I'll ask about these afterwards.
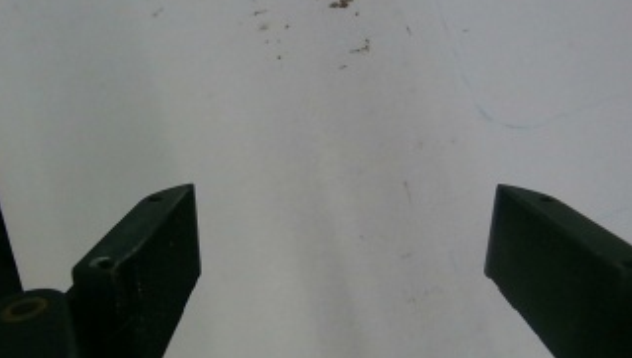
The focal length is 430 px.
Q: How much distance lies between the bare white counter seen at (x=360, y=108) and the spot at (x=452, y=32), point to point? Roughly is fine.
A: 3in
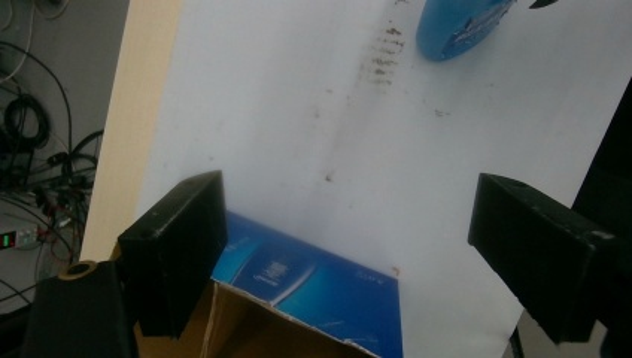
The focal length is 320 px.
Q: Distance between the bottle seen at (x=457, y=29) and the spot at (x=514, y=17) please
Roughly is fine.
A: 5in
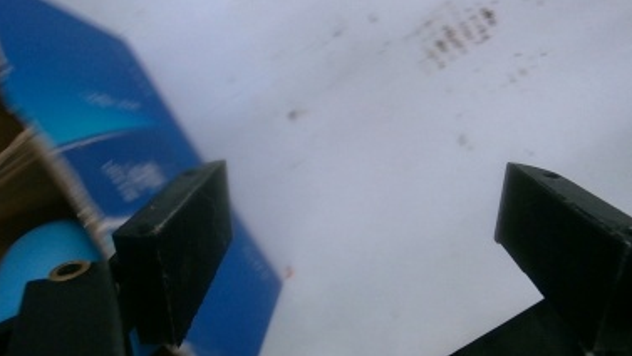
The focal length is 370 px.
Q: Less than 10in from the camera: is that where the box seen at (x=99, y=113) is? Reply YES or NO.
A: YES
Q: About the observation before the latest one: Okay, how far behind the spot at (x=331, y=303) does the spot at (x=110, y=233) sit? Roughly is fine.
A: 8in
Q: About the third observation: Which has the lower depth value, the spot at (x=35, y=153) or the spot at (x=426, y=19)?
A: The spot at (x=35, y=153)
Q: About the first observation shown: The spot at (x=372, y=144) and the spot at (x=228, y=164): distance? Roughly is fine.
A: 4in
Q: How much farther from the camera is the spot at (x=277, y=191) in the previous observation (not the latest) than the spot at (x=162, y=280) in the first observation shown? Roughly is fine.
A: 13in
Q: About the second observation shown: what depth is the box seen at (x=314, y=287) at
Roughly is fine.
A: 12in
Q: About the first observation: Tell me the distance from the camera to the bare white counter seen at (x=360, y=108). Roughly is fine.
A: 11in
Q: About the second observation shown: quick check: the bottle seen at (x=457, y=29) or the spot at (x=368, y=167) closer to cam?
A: The bottle seen at (x=457, y=29)
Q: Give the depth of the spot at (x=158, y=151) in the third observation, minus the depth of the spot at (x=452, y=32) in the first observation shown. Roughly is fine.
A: -2in
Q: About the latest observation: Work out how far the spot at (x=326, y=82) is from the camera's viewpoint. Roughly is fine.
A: 12in
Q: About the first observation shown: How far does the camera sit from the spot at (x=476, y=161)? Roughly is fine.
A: 11in
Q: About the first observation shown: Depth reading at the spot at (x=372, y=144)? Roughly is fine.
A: 11in
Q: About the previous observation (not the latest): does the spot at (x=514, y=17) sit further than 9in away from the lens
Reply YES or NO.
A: YES
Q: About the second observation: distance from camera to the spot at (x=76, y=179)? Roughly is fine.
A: 48in
